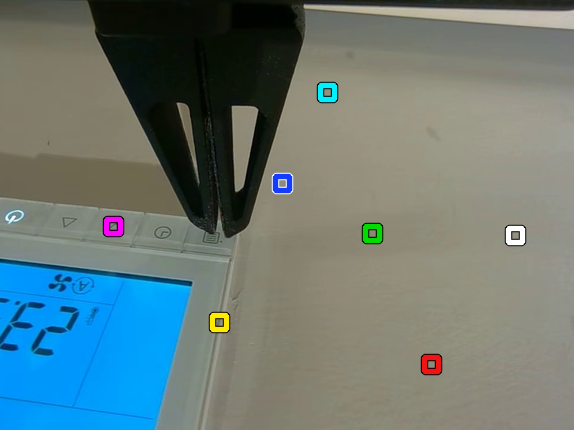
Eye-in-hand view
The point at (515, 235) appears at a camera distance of 6 inches.
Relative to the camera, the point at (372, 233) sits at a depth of 6 inches.
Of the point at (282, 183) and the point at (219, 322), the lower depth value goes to the point at (219, 322).
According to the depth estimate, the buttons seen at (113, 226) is 5 inches from the camera.
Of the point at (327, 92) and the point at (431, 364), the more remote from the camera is the point at (327, 92).
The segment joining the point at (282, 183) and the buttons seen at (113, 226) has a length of 3 inches.
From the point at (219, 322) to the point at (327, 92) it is 6 inches.
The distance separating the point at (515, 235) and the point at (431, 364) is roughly 3 inches.
